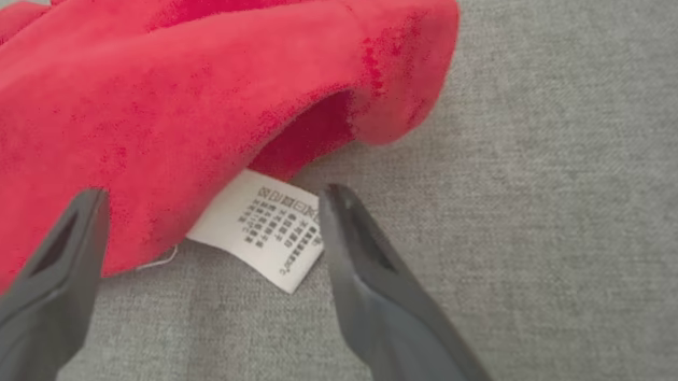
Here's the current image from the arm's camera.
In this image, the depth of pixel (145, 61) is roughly 4.9 in.
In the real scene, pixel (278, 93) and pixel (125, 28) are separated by 3.0 in, point to point.
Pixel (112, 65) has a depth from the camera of 5.0 in.
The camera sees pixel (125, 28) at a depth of 6.3 in.
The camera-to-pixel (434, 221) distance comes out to 5.5 in.
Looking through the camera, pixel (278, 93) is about 4.5 in away.
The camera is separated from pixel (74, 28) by 6.5 in.
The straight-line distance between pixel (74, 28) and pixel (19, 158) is 2.1 in.
